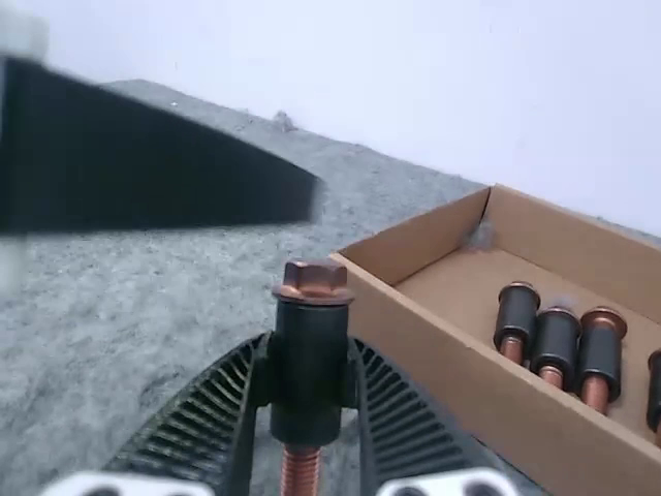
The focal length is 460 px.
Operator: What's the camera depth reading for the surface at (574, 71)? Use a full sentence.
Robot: The surface at (574, 71) lies at roughly 14.7 in from the camera.
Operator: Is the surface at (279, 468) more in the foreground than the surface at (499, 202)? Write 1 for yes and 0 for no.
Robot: 1
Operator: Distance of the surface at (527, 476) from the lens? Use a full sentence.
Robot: The surface at (527, 476) appears at a camera distance of 6.5 in.
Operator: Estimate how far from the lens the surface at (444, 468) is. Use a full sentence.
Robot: The surface at (444, 468) sits 3.0 in from the camera.
